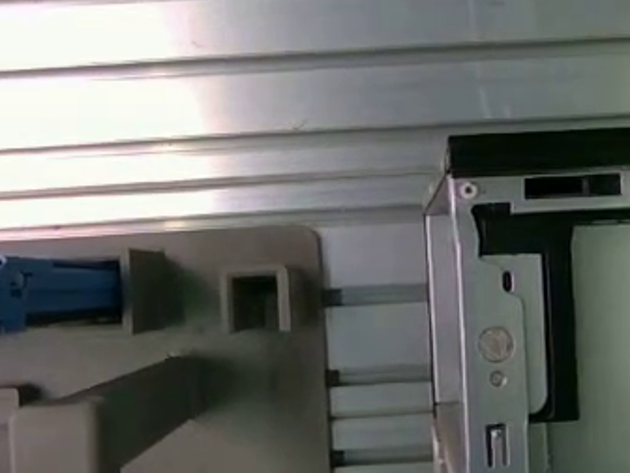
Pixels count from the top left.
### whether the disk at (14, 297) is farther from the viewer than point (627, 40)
nope

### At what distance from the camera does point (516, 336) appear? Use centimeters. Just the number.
19.2

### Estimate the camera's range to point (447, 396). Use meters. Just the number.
0.352

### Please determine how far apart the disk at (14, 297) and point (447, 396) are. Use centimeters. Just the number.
19.7

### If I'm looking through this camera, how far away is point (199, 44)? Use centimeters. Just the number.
38.5

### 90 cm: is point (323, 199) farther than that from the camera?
nope

